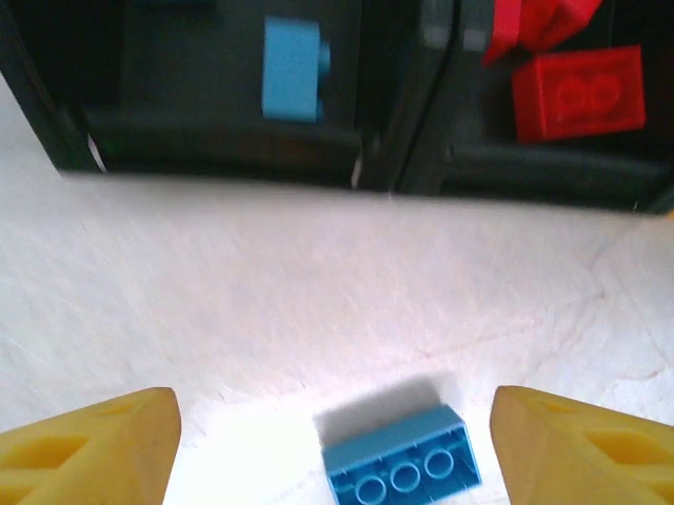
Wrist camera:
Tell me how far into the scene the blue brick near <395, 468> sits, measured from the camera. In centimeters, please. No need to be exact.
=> From the viewpoint of this photo, the blue brick near <395, 468> is 18 cm away.
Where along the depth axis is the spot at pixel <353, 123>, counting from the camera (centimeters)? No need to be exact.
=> The distance from the camera to the spot at pixel <353, 123> is 18 cm.
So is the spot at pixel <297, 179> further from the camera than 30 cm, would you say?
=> No.
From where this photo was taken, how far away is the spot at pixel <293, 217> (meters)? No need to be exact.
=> Looking through the camera, the spot at pixel <293, 217> is about 0.19 m away.
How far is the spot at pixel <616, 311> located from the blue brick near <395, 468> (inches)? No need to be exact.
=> The estimated distance from the blue brick near <395, 468> to the spot at pixel <616, 311> is 5 in.
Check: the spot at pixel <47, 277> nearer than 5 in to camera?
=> No.
